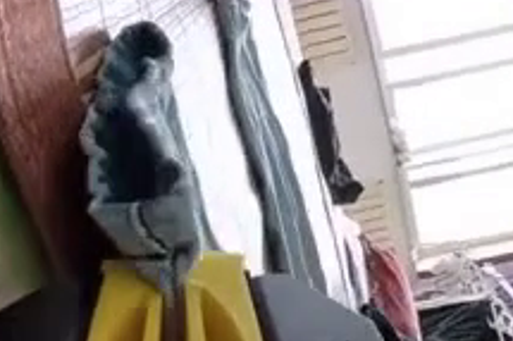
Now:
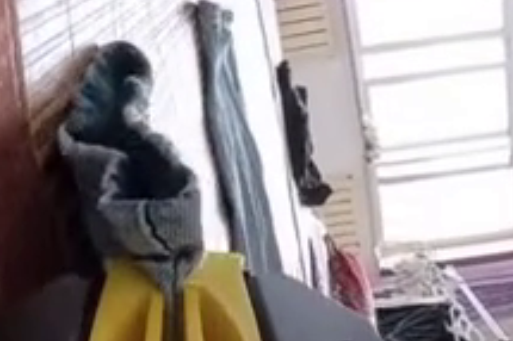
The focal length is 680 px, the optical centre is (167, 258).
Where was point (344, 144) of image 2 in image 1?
[372, 148]
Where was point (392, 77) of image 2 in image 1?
[415, 79]
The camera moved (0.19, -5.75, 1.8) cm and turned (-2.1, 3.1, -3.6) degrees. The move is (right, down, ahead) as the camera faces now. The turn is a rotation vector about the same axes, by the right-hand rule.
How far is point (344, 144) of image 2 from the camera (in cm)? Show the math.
In image 1: (372, 148)
Lens distortion: too large to triangulate
Depth by eye ≈ 529.9 cm
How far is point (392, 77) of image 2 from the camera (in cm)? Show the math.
In image 1: (415, 79)
Lens distortion: too large to triangulate
Depth by eye ≈ 508.3 cm
